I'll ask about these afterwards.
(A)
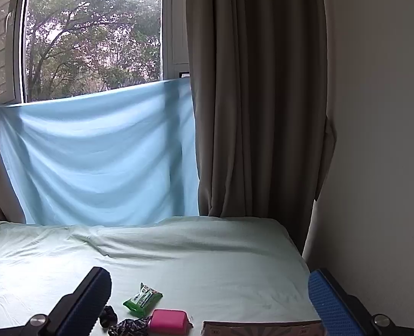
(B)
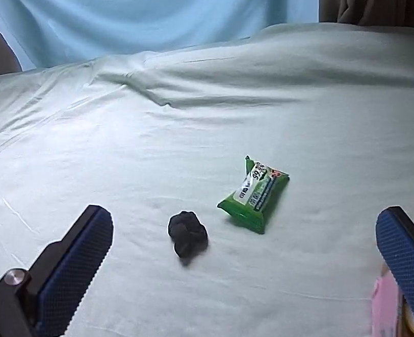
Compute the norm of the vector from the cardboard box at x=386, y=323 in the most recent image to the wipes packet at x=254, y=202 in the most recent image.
roughly 233 mm
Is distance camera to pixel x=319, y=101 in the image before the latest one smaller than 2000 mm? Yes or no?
yes
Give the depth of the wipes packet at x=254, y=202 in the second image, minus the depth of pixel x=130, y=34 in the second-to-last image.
-493 mm
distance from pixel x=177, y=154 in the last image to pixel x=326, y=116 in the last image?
roughly 257 mm
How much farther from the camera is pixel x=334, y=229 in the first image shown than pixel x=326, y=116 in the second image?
245 mm
